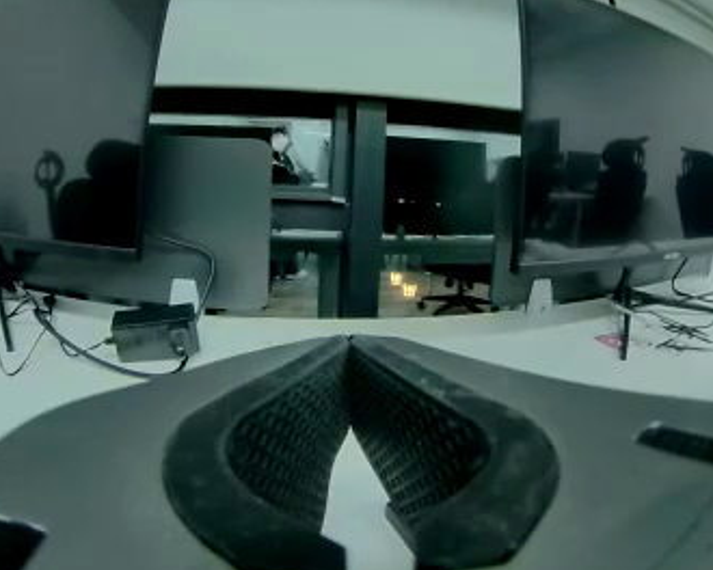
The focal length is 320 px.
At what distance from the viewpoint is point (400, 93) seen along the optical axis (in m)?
0.641

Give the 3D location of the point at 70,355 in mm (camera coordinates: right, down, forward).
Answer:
(-301, 96, 293)

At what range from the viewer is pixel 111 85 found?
0.836 ft

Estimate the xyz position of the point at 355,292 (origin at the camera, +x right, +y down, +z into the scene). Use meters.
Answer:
(-0.002, 0.018, 0.782)

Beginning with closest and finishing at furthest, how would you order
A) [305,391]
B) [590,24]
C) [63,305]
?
[305,391], [590,24], [63,305]

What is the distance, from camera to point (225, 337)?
1.316 ft

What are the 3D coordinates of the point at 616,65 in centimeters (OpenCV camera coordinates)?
(34.8, -25.4, 29.2)

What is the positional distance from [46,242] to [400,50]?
0.759 m

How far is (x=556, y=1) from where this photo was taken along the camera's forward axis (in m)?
0.255

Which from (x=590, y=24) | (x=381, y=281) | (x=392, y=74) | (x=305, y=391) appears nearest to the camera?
(x=305, y=391)

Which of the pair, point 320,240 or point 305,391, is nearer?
point 305,391

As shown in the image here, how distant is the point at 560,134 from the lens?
12.24 inches

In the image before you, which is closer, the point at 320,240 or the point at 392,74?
the point at 392,74

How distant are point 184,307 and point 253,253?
123mm

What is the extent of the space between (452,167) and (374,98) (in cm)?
35.8

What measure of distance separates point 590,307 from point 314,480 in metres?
0.595

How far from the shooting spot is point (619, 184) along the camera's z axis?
345 mm

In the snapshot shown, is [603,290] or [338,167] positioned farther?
[338,167]

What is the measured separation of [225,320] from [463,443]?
0.430 metres

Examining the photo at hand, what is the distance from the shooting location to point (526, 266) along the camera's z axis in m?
0.352

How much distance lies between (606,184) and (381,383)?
41.6cm

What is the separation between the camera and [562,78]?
0.949 feet

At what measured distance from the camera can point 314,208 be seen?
0.750m
